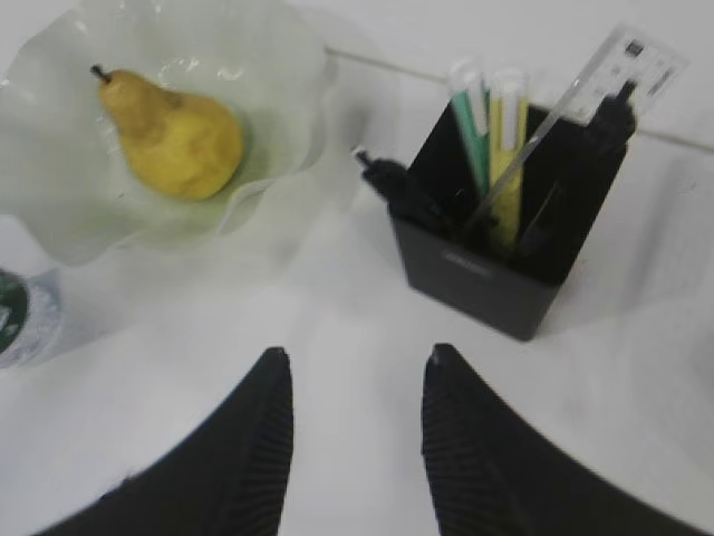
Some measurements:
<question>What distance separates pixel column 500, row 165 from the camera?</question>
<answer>Roughly 248 millimeters</answer>
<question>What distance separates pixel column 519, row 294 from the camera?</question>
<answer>Roughly 227 millimeters</answer>
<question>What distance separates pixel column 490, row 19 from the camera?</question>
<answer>Roughly 384 millimeters</answer>
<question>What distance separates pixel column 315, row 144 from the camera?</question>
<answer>Roughly 370 millimeters</answer>
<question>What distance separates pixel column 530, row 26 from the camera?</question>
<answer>Roughly 376 millimeters</answer>
